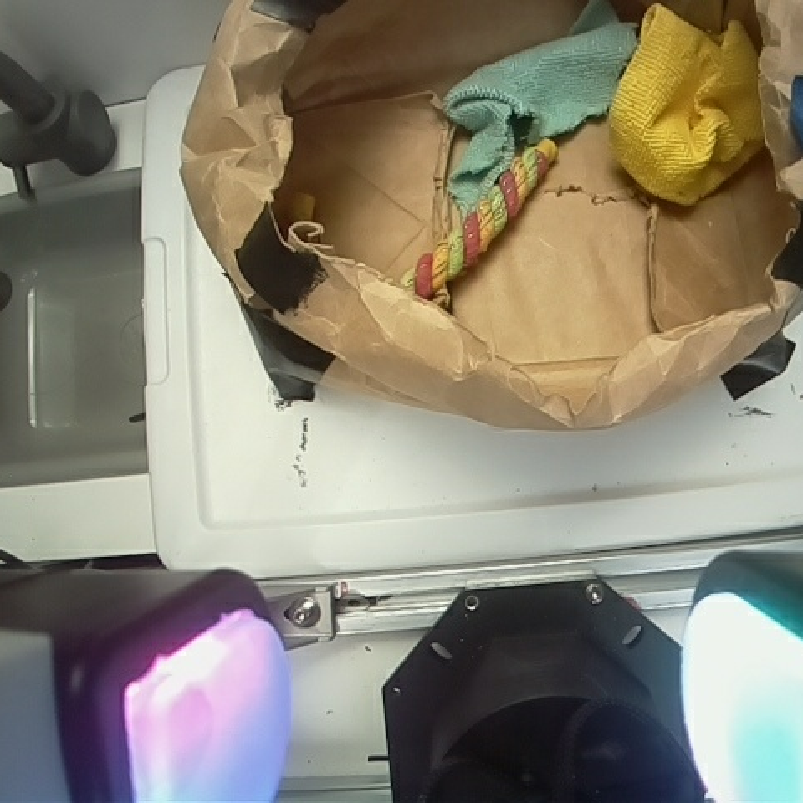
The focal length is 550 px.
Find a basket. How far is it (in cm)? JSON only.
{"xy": [462, 360], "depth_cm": 17.1}
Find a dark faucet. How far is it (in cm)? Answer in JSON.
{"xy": [32, 116], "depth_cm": 27.8}
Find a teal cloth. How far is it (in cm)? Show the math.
Position in the image: (517, 92)
Edges: (504, 57), (558, 134)
Span in the image = sqrt((558 - 504)**2 + (134 - 57)**2) = 94 px
Real span ~ 5.0 cm
Depth = focal length * real span / span in the image = 550 * 5.0 / 94 = 29.3 cm
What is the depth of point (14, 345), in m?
0.32
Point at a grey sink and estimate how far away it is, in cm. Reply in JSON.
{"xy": [44, 337], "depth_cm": 31.9}
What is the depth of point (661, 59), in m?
0.24
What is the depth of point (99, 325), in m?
0.32
